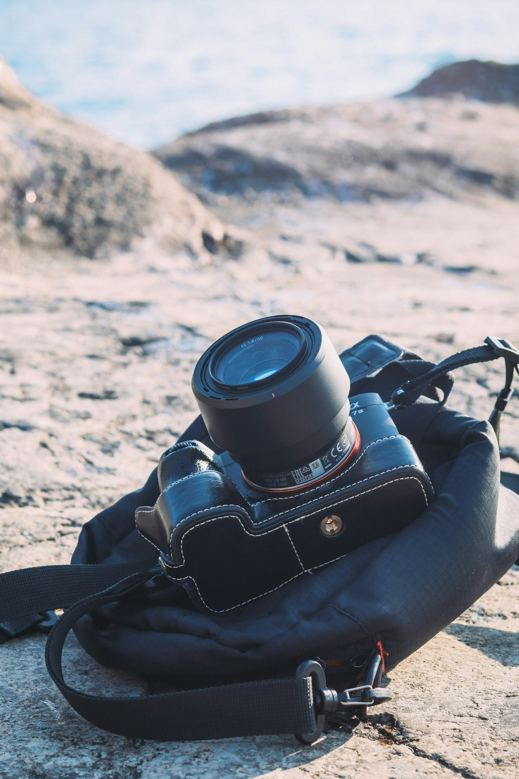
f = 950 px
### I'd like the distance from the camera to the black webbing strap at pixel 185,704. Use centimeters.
38.5 cm

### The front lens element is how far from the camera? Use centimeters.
45.9 cm

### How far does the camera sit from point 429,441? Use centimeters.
51.1 cm

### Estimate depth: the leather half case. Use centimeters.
43.1 cm

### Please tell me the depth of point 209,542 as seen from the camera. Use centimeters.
42.4 cm

